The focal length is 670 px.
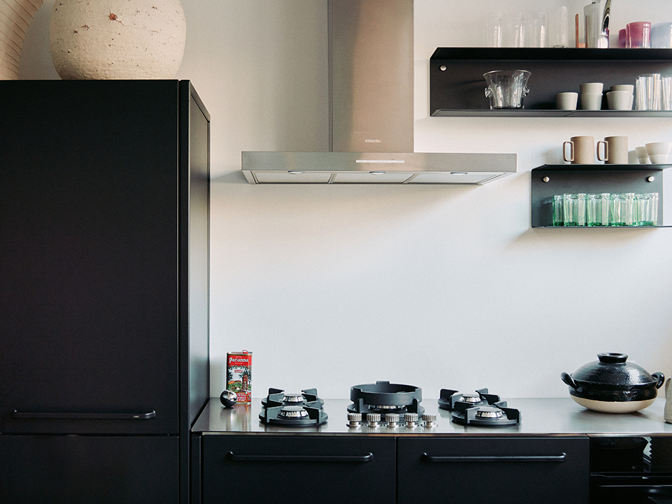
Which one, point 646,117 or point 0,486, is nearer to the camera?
point 0,486

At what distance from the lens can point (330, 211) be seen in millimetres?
2676

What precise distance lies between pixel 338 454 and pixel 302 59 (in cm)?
151

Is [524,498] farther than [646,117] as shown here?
No

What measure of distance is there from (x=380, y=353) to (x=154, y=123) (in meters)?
1.26

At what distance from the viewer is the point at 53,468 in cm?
204

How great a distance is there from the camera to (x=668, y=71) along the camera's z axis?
278cm

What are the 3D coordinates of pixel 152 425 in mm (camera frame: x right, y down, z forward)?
(-571, 537, 2072)

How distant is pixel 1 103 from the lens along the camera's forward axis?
2.03 m

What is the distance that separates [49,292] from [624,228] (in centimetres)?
217

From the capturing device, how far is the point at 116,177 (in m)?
2.06

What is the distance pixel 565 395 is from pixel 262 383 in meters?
1.21

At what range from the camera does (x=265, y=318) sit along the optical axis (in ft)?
8.75

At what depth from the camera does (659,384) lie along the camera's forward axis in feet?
7.97

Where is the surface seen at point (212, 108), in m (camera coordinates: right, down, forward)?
(-0.49, -0.57, 2.64)

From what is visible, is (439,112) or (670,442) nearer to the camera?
(670,442)

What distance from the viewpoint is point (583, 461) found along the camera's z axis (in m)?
2.17

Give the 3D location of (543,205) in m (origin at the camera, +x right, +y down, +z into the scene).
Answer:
(0.82, -0.19, 2.72)

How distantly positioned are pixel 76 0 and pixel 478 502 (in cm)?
207

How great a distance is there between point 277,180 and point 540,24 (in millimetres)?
1189

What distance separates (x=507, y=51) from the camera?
261 centimetres
